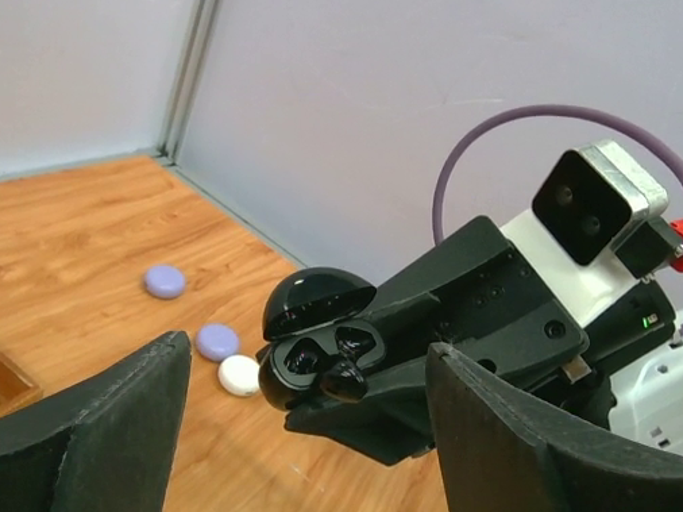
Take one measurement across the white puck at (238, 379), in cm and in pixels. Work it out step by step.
Real span ≈ 4.6 cm
Edges: (238, 354), (238, 396)
Span in the image = 396 - 354 = 42 px
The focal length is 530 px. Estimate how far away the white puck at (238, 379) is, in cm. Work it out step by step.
Distance = focal length · real span / span in the image = 530 · 4.6 / 42 = 58.0 cm
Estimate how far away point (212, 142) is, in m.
0.923
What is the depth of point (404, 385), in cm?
19.4
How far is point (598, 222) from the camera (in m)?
0.218
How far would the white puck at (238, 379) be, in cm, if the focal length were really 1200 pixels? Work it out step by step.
Distance = focal length · real span / span in the image = 1200 · 4.6 / 42 = 131.4 cm
